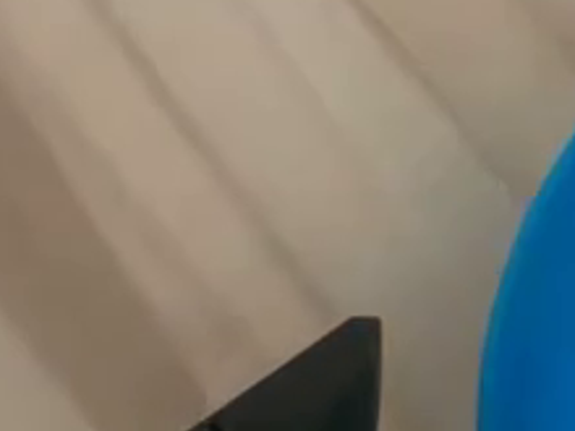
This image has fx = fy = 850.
depth reading for the spot at pixel x=64, y=244: 17.2 cm
closer one (the spot at pixel x=328, y=343, the spot at pixel x=147, y=223): the spot at pixel x=328, y=343
distance camera to the spot at pixel x=375, y=199: 15.9 cm
viewer distance to the spot at pixel x=168, y=181: 16.8 cm
the spot at pixel x=288, y=335 depth (from camera): 16.2 cm
measured depth of the spot at pixel x=312, y=71: 16.3 cm
